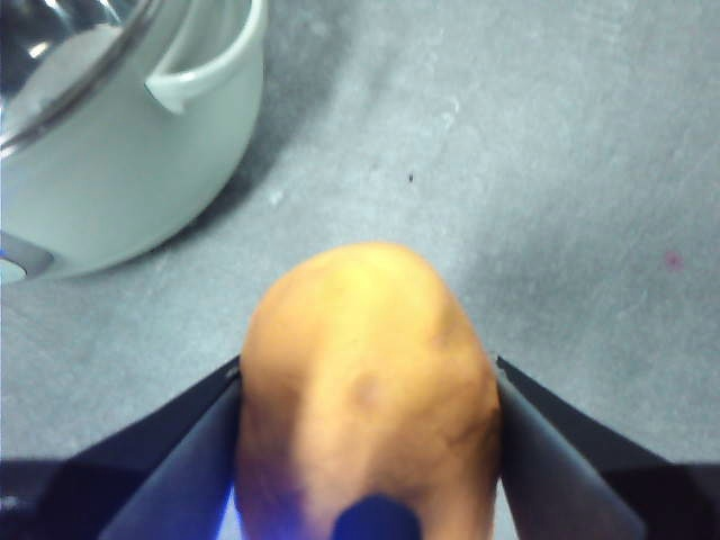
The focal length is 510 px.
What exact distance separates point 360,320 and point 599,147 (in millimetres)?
275

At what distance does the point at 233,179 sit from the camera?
1.086 feet

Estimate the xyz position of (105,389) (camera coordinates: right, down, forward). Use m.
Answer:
(-0.157, 0.072, 0.303)

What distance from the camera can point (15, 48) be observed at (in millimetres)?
347

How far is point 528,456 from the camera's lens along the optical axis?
0.102 m

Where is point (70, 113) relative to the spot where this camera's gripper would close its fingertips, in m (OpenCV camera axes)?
(-0.114, -0.085, 0.061)

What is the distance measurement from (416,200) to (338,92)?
94 millimetres

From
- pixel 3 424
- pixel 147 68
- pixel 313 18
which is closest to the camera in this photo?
pixel 147 68

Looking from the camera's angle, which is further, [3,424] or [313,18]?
[313,18]

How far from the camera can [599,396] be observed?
0.917 feet

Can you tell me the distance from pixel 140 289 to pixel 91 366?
53mm

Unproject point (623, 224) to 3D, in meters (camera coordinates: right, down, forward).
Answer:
(0.150, -0.026, 0.301)

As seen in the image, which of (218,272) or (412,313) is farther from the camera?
(218,272)

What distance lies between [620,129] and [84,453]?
329 mm

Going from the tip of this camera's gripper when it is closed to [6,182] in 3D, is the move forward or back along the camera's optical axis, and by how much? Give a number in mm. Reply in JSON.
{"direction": "forward", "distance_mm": 65}

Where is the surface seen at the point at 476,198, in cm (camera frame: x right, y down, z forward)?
(6.6, -4.3, 31.3)

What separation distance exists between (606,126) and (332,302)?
0.932 feet

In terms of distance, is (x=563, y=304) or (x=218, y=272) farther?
(x=218, y=272)

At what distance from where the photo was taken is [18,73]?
1.134 ft

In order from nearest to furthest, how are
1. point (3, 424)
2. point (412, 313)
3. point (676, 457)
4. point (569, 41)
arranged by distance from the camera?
point (412, 313) → point (676, 457) → point (3, 424) → point (569, 41)

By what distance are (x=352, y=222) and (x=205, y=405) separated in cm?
22.6

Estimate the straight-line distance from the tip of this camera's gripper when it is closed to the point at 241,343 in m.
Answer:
0.187

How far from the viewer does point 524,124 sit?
1.057ft

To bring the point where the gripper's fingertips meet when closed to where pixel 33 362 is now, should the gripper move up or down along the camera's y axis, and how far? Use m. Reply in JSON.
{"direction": "down", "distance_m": 0.032}

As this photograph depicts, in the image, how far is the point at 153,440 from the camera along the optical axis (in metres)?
0.085

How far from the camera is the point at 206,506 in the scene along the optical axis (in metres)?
0.100

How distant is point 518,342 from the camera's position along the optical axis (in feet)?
0.951
